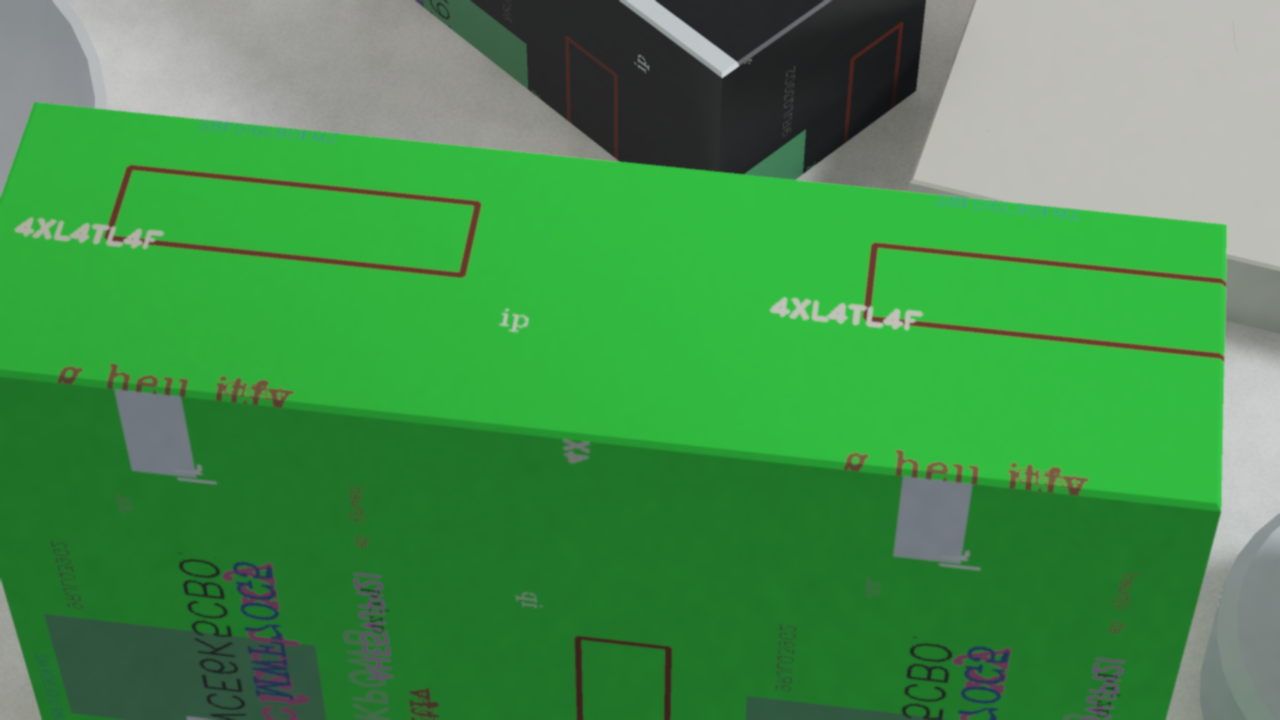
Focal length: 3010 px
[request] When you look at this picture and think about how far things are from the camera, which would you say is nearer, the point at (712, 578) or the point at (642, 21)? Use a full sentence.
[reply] Out of the point at (712, 578) and the point at (642, 21), closest to the camera is the point at (712, 578).
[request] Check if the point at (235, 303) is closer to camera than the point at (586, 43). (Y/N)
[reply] Y.
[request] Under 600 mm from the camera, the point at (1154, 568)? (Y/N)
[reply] Y.
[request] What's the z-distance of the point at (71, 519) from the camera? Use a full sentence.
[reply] In camera coordinates, the point at (71, 519) has a depth of 477 mm.
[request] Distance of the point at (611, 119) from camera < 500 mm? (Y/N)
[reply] N.
